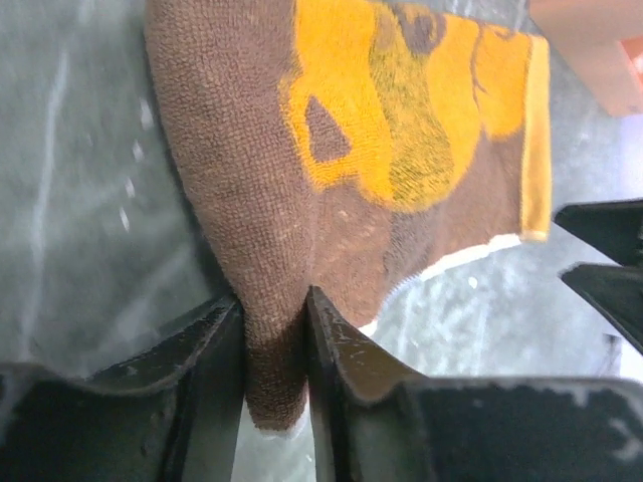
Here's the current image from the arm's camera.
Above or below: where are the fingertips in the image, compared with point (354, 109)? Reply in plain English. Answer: In the image, the fingertips are below point (354, 109).
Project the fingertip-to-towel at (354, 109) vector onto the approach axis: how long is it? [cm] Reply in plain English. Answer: Looks like 5.9 centimetres.
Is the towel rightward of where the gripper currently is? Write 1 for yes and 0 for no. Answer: 1
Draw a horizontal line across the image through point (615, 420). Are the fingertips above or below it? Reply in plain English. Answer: In the image, the fingertips are above point (615, 420).
